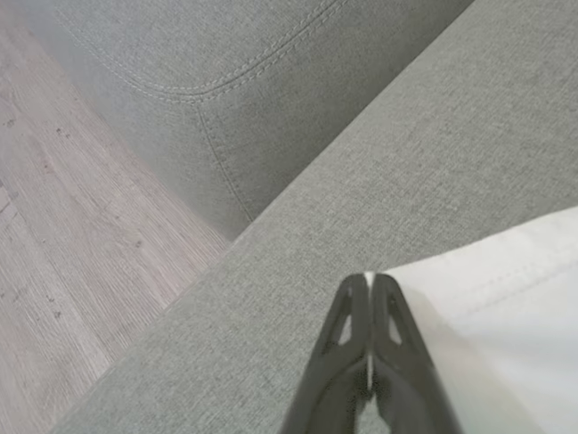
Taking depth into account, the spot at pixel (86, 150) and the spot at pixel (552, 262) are 87.0 centimeters apart.
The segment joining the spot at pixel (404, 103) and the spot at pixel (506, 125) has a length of 5.6 centimeters.
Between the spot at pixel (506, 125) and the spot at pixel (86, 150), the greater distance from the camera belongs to the spot at pixel (86, 150).
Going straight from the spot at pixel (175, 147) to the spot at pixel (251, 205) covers 7.1 centimeters.
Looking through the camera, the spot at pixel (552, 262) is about 13.1 centimeters away.
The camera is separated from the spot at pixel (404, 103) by 21.6 centimeters.
